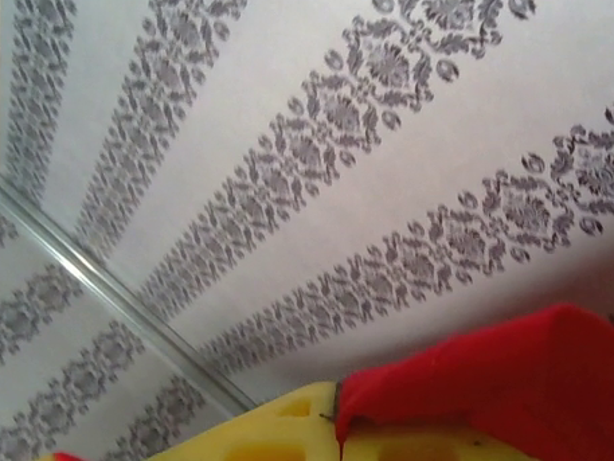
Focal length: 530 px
For the log: distance between the surface at (398, 247) and the surface at (192, 317)?
a) 16.6 cm b) 32.7 cm c) 23.3 cm d) 46.0 cm
Answer: d) 46.0 cm
Find the depth of the surface at (438, 311).
a) 47.0 cm b) 72.2 cm c) 110.8 cm d) 170.1 cm
Answer: a) 47.0 cm
Tell me the distance between the camera and the surface at (398, 247).
a) 26.2 cm b) 15.4 cm c) 44.4 cm d) 75.3 cm
Answer: c) 44.4 cm
Length of the straight line joining the surface at (438, 311) and the surface at (168, 438)?
a) 120.8 cm b) 57.7 cm
Answer: b) 57.7 cm
